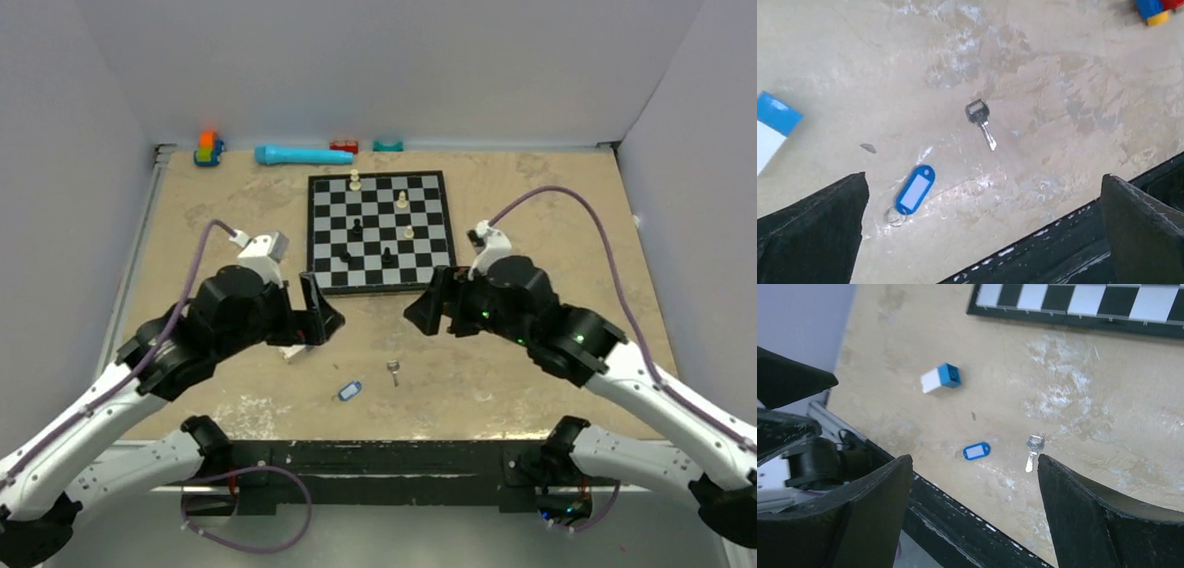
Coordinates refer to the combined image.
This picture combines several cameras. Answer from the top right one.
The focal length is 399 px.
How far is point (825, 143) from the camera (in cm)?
32.8
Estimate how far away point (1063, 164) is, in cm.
45.1
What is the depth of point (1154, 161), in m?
0.528
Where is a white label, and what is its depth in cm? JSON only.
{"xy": [913, 188], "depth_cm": 35.8}
